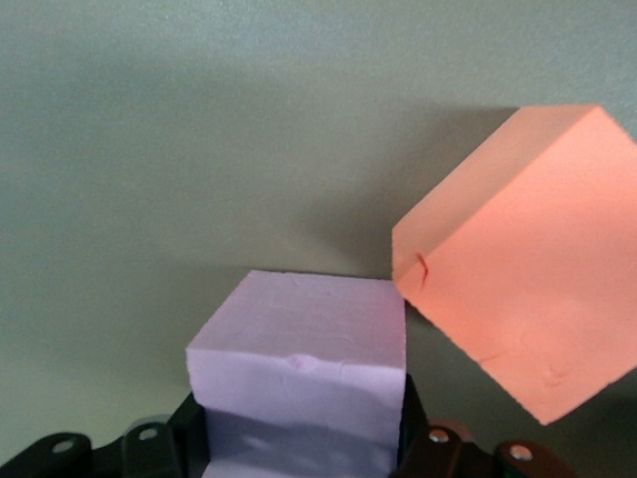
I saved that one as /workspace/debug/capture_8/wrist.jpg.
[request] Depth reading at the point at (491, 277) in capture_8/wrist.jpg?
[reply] 10 cm
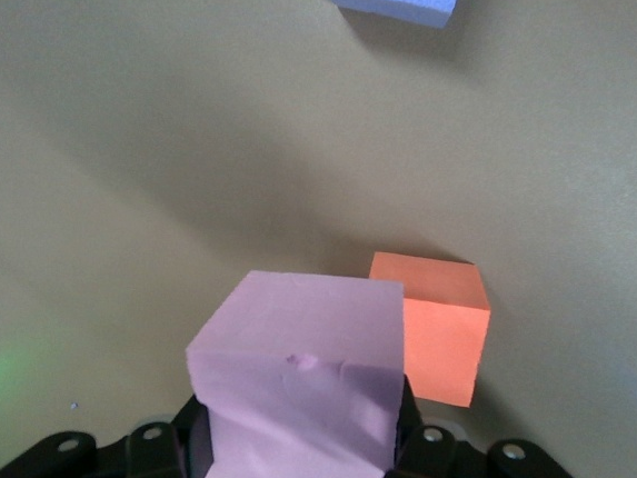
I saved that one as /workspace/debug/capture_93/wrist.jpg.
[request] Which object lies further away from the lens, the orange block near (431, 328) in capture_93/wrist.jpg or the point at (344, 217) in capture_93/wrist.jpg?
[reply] The point at (344, 217) in capture_93/wrist.jpg
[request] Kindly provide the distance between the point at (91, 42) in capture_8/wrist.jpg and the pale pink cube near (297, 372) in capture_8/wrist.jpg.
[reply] 14 cm
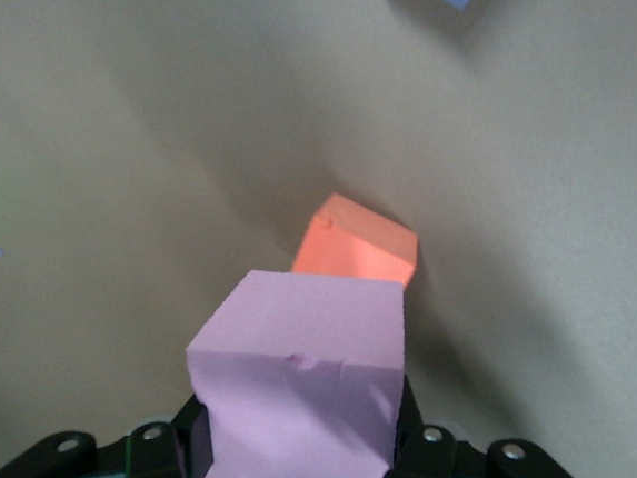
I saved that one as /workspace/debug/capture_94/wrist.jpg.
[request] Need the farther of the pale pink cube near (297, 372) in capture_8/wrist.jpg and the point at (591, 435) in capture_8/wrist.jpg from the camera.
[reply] The point at (591, 435) in capture_8/wrist.jpg
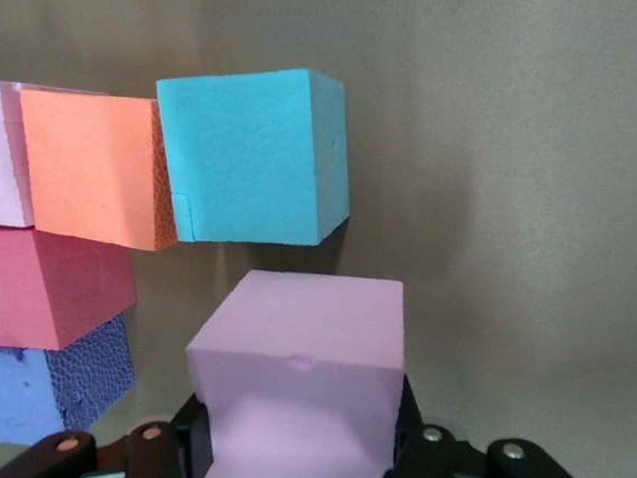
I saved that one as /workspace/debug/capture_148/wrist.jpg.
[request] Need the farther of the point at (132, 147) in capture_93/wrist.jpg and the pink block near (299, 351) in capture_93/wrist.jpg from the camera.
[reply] The point at (132, 147) in capture_93/wrist.jpg
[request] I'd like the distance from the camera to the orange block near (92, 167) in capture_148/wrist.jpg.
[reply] 18 cm
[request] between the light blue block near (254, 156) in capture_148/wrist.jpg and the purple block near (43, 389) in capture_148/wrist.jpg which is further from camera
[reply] The purple block
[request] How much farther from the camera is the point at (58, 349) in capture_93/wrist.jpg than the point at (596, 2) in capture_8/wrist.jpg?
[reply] 23 cm
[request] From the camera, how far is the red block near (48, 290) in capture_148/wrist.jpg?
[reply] 20 cm
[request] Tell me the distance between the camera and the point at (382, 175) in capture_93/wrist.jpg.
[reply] 26 cm
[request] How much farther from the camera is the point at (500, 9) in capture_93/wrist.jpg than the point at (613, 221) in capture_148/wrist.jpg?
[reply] 3 cm
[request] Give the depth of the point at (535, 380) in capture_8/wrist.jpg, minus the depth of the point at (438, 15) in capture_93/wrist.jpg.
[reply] -7 cm
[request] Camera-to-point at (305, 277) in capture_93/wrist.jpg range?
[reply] 17 cm
